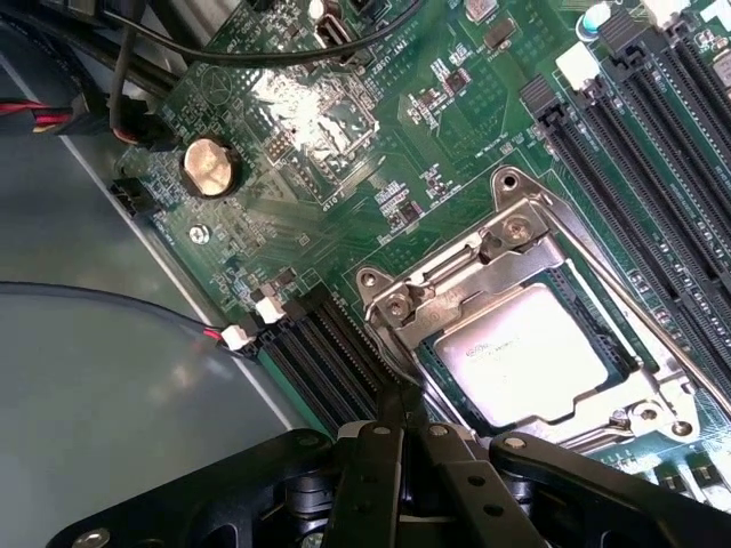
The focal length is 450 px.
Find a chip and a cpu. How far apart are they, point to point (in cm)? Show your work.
Chip: pixel (310, 109), depth ≈ 14.7 cm
Cpu: pixel (527, 357), depth ≈ 14.2 cm
Offset in the image plane ≈ 10.6 cm
Depth offset = 14.7 − 14.2 = 0.5 cm
Straight-line distance = √(offset in the image plane² + depth offset²) = √(10.6² + 0.5²) = 10.6 cm
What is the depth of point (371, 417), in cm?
17.3
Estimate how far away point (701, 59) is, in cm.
10.8
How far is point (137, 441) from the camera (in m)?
0.14
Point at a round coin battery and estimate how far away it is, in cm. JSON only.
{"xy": [211, 168], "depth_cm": 16.0}
